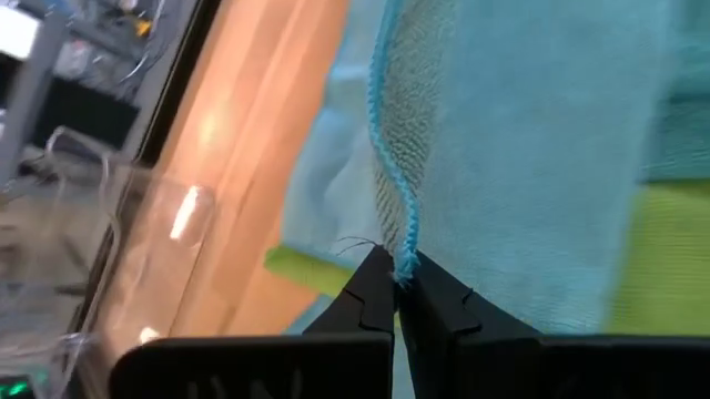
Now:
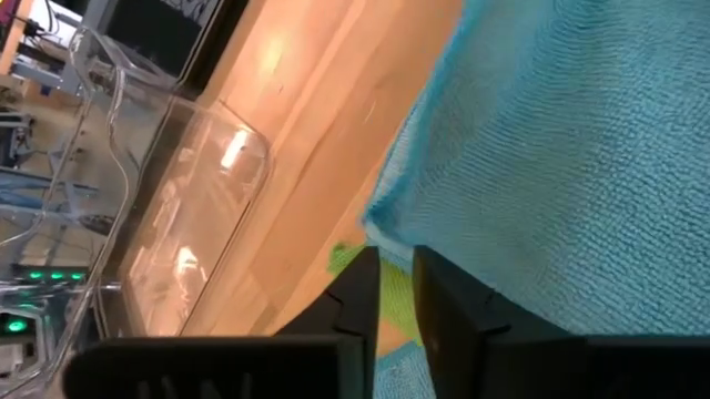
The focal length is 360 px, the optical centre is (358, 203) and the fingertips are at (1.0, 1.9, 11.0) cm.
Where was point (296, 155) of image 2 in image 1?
[235, 196]
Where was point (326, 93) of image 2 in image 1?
[251, 147]
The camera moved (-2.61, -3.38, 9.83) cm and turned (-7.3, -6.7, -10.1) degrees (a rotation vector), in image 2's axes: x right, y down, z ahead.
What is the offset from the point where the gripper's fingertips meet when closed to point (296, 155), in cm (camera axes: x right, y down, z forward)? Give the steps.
In image 1: (235, 196)
Lens distortion: small
With the camera's turn undone = (235, 196) rotated by (7.3, 6.7, 10.1) degrees = (286, 133)
Parallax in y = 133 - 155 = -22 px
Pixels from centre = 133 - 203 = -70 px
Depth = (focal length × move down - pixels from centre × move ahead) / parallax = (360 × (-3.38) - (-70) × 9.83) / (-22) = (-1216.8 - (-688.1)) / (-22) = -528.7 / (-22) = 24.0 cm
Right of the camera = (x - centre x) × depth / focal length = (296 - 358) × 24.0 / 360 = -4.1 cm
Down from the camera = (y - centre y) × depth / focal length = (155 - 203) × 24.0 / 360 = -3.2 cm
From the fingertips = (right, down, depth) - fingertips = (-4.1, -3.2, 24.0) - (1.0, 1.9, 11.0) = (-5.1, -5.1, 13.0) cm
Between the fingers? no
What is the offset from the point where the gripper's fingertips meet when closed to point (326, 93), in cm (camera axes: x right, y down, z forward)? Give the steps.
In image 1: (251, 147)
Lens distortion: small
With the camera's turn undone = (251, 147) rotated by (7.3, 6.7, 10.1) degrees = (308, 87)
Parallax in x = 308 - 326 = -18 px
Pixels from centre = 308 - 358 = -50 px
Depth = (focal length × move right - pixels from centre × move ahead) / parallax = (360 × (-2.61) - (-50) × 9.83) / (-18) = (-939.6 - (-491.5)) / (-18) = -448.1 / (-18) = 24.9 cm
Right of the camera = (x - centre x) × depth / focal length = (326 - 358) × 24.9 / 360 = -2.2 cm
Down from the camera = (y - centre y) × depth / focal length = (93 - 203) × 24.9 / 360 = -7.6 cm
From the fingertips = (right, down, depth) - fingertips = (-2.2, -7.6, 24.9) - (1.0, 1.9, 11.0) = (-3.2, -9.5, 13.9) cm
Between the fingers? no
